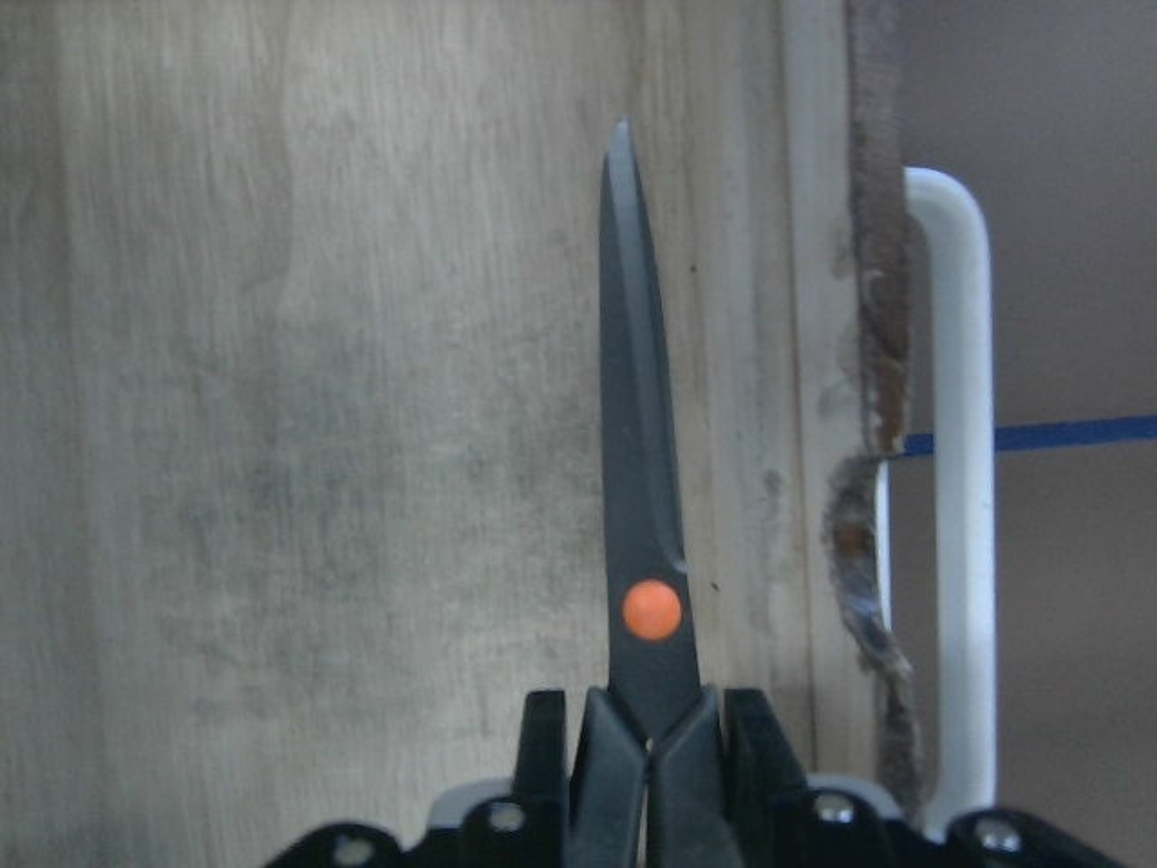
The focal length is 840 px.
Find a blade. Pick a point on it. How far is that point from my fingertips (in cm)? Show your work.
Where the fingertips would meet: pixel (644, 739), depth ≈ 16.0 cm
Blade: pixel (653, 669), depth ≈ 14.9 cm
Ahead = object depth - fingertip depth = 14.9 - 16.0 = -1.1 cm
Right of the fingertips ≈ 0.1 cm
Down from the fingertips ≈ -1.6 cm
Straight-line distance = √(ahead² + right² + down²) = √((-1.1)² + 0.1² + (-1.6)²) = 1.9 cm
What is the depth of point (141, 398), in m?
0.202
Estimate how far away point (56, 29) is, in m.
0.194
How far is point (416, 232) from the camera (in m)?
0.209
